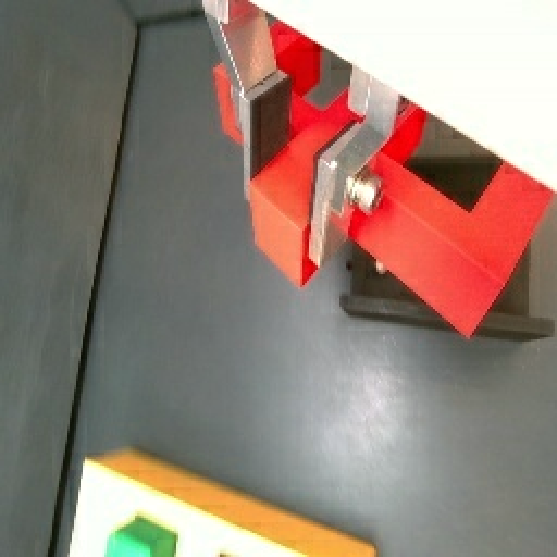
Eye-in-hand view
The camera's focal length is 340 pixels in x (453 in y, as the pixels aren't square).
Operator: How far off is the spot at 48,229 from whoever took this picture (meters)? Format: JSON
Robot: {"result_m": 0.35}
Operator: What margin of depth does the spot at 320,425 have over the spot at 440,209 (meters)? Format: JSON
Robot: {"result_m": 0.13}
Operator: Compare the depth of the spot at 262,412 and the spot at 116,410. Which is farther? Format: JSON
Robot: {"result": "spot at 116,410"}
